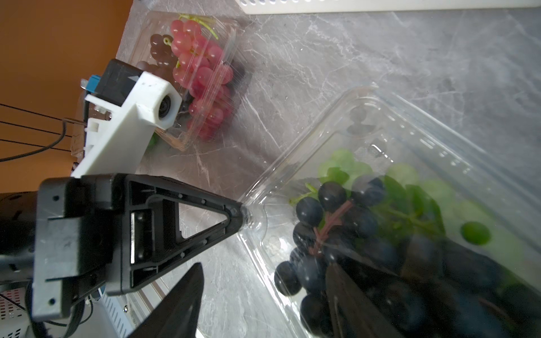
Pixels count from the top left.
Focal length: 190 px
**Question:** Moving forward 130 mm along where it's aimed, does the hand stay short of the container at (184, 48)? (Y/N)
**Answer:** Y.

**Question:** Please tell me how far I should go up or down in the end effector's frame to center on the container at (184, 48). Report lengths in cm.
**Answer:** It's 10.1 cm up.

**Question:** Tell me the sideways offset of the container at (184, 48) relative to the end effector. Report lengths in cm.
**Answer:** About 8.9 cm to the left, I think.

